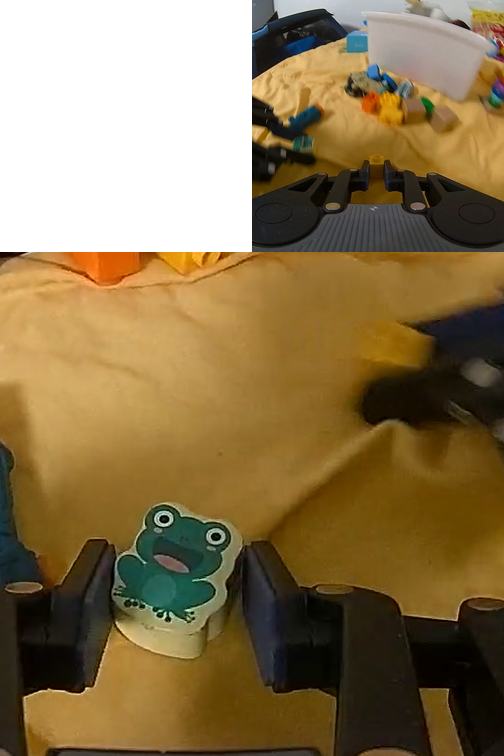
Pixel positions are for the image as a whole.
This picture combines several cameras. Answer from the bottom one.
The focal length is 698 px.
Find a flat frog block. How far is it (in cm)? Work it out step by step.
Position in the image: (172, 573)
Edges: (151, 651), (196, 516)
Size in the image = √((196 - 151)² + (651 - 516)²) = 142 px
Actual size ≈ 3.2 cm
Distance = focal length × actual size / size in the image = 698 × 3.2 / 142 = 15.7 cm
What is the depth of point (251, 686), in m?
0.147
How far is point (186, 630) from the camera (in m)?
0.142
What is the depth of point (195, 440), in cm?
19.1
